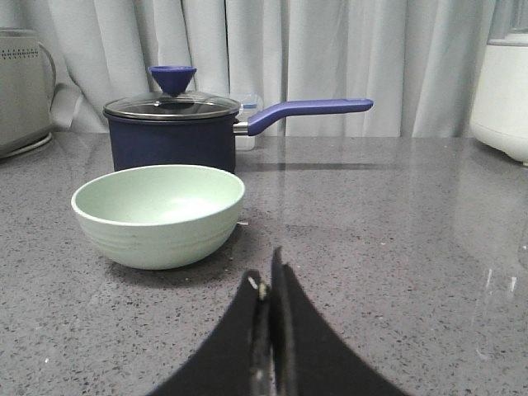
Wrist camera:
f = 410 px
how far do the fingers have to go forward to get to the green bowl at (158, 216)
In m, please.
0.252m from the fingertips.
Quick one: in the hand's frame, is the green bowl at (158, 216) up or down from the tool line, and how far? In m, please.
Go 0.089m down.
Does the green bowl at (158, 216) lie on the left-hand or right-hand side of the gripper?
I'd say left.
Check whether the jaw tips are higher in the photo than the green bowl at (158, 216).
No.
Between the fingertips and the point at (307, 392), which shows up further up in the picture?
In the picture, the fingertips appear further up.
